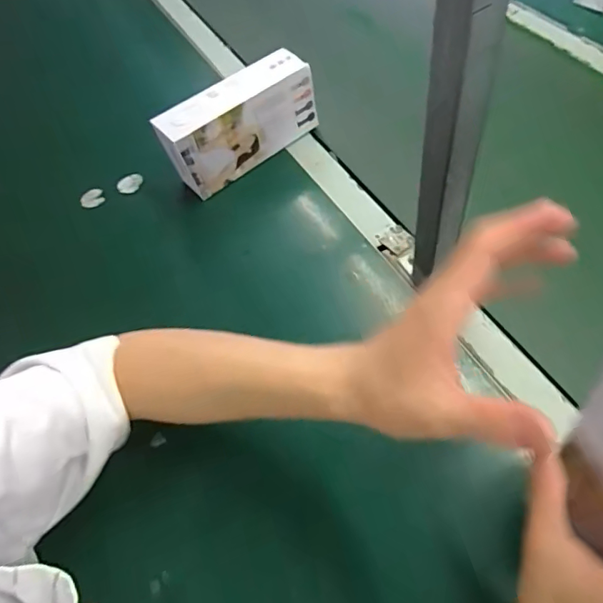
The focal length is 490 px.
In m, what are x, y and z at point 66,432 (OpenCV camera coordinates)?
(-0.156, 0.086, 0.367)

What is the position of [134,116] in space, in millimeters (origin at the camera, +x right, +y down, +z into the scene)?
(-338, -387, 1021)

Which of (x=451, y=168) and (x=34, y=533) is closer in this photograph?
(x=451, y=168)

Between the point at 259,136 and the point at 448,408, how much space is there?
47.0 centimetres

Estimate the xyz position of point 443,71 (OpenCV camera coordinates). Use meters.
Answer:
(0.089, -0.146, 0.284)

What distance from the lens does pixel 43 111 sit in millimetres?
1041

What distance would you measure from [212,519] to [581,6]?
0.902 m

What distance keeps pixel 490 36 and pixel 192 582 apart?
0.485m

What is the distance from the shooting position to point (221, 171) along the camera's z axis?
0.603 m

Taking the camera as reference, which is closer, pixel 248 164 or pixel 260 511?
pixel 260 511

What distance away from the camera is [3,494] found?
0.327m

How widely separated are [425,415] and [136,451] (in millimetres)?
338

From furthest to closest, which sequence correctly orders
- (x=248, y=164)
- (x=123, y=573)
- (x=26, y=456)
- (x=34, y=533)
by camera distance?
(x=248, y=164) → (x=123, y=573) → (x=34, y=533) → (x=26, y=456)

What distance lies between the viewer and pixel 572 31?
682 mm

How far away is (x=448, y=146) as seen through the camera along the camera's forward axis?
0.327 m

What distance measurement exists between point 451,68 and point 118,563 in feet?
1.579

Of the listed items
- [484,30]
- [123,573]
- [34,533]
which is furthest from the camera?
[123,573]

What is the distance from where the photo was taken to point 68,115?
1.042 m

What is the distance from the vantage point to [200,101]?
563 millimetres

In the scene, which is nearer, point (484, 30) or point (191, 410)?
point (484, 30)

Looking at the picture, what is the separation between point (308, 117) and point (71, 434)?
461mm

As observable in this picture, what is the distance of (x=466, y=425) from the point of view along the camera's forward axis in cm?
23.1

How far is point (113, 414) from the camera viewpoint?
38.8 centimetres
